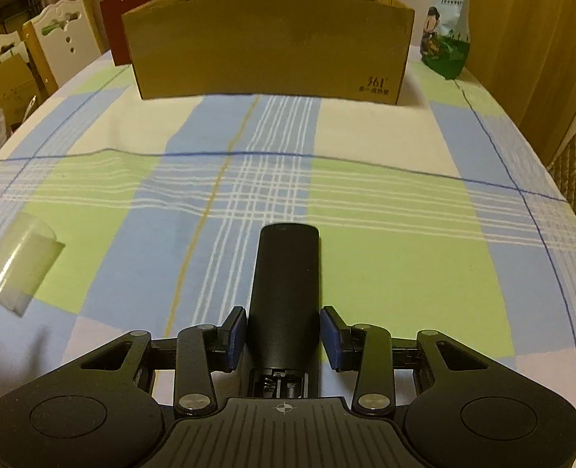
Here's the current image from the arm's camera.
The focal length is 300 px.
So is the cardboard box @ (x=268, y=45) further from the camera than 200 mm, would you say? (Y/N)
Y

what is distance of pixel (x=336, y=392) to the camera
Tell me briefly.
Close to 131 mm.

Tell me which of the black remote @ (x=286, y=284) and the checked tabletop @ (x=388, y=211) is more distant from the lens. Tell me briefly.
The checked tabletop, by depth.

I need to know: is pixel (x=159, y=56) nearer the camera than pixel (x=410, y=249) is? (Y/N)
N

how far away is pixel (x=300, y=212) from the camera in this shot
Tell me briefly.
Estimated at 226 mm.

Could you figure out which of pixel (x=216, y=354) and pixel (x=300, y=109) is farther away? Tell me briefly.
Pixel (x=300, y=109) is deeper.

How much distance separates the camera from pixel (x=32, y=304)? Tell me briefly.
166 mm from the camera.

